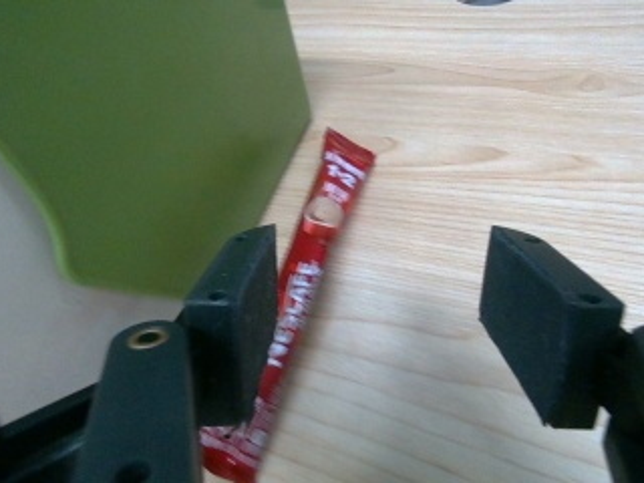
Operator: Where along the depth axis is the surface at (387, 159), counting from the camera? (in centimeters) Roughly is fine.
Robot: Close to 21 cm.
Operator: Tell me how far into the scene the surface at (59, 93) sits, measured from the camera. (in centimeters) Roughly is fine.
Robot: About 10 cm from the camera.
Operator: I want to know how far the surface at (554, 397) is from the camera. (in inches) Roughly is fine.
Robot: Close to 3 in.
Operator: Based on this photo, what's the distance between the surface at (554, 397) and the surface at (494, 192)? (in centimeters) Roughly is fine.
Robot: They're about 13 cm apart.
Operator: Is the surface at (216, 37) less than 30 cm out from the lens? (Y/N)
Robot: Y
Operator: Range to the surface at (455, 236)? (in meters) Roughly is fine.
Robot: I'd estimate 0.18 m.
